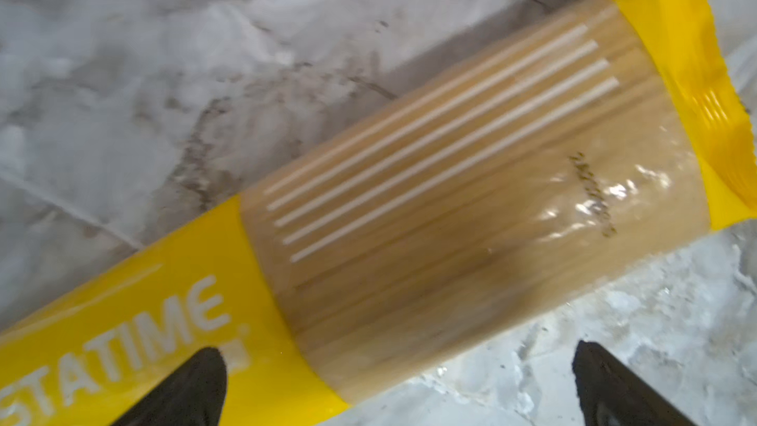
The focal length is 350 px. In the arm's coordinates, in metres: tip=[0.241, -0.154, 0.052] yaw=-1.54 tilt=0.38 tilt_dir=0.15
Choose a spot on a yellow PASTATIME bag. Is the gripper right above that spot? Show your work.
Yellow PASTATIME bag: pixel (26, 394)
Going straight down, the gripper lands at: (401, 325)
Offset right in the image: about -0.134 m
Offset up in the image: about -0.026 m
Image right, in the arm's axes = (cos(yaw), sin(yaw)) = (cos(-1.54), sin(-1.54)) = (0.031, -1.000)
Image up, in the arm's axes = (-sin(yaw), cos(yaw)) = (1.000, 0.031)
Move = offset right * image right + offset up * image up = -0.134 * (0.031, -1.000) + (-0.026) * (1.000, 0.031) = (-0.030, 0.133) m
Target = tip + move = (0.241, -0.154) + (-0.030, 0.133) = (0.211, -0.021) m
Distance to move = sqrt((-0.030)^2 + 0.133^2) = 0.136 m
Lined up (within 0.02 m)? 0.136 >= 0.02, so no
